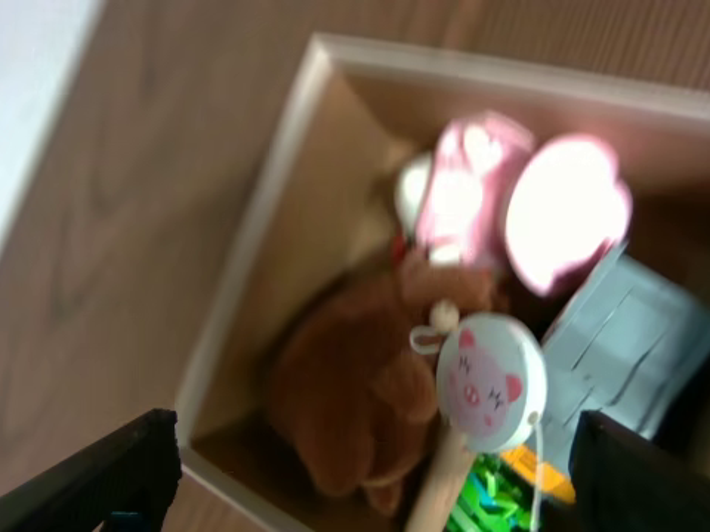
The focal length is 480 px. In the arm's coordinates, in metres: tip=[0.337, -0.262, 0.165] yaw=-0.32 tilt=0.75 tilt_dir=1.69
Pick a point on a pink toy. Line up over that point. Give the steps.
Pink toy: pixel (573, 204)
Going straight down, the gripper lands at: (453, 405)
Gap right in the picture ≈ 0.048 m
Gap up in the picture ≈ 0.081 m
Picture right, in the arm's axes = (cos(yaw), sin(yaw)) = (cos(-0.32), sin(-0.32)) = (0.949, -0.315)
Picture up, in the arm's axes = (-sin(yaw), cos(yaw)) = (0.315, 0.949)
Move = gap right × picture right + gap up × picture up = 0.048 × (0.949, -0.315) + 0.081 × (0.315, 0.949) = (0.071, 0.062) m
Goal = tip + move = (0.337, -0.262) + (0.071, 0.062) = (0.408, -0.200) m
Distance to move = √(0.071² + 0.062²) = 0.094 m
Lined up before moving (within 0.02 m)? 0.094 ≥ 0.02, so no
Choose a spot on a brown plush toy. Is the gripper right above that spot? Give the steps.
Brown plush toy: pixel (352, 383)
Going straight down, the gripper lands at: (453, 405)
Gap right in the picture ≈ -0.041 m
Gap up in the picture ≈ 0.007 m
Picture right, in the arm's axes = (cos(yaw), sin(yaw)) = (cos(-0.32), sin(-0.32)) = (0.949, -0.315)
Picture up, in the arm's axes = (-sin(yaw), cos(yaw)) = (0.315, 0.949)
Move = gap right × picture right + gap up × picture up = -0.041 × (0.949, -0.315) + 0.007 × (0.315, 0.949) = (-0.037, 0.020) m
Goal = tip + move = (0.337, -0.262) + (-0.037, 0.020) = (0.300, -0.242) m
Distance to move = √((-0.037)² + 0.020²) = 0.042 m
Lined up (within 0.02 m)? 0.042 ≥ 0.02, so no
